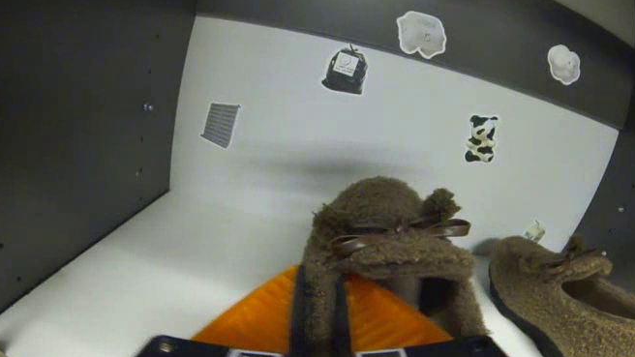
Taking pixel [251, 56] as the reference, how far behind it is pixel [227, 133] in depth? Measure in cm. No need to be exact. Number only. 4
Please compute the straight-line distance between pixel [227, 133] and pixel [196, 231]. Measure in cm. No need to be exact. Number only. 11
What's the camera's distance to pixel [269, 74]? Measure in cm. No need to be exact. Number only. 25
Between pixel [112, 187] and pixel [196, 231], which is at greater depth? pixel [196, 231]
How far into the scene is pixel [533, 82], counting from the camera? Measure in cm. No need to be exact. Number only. 23
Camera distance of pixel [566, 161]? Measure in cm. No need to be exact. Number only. 26
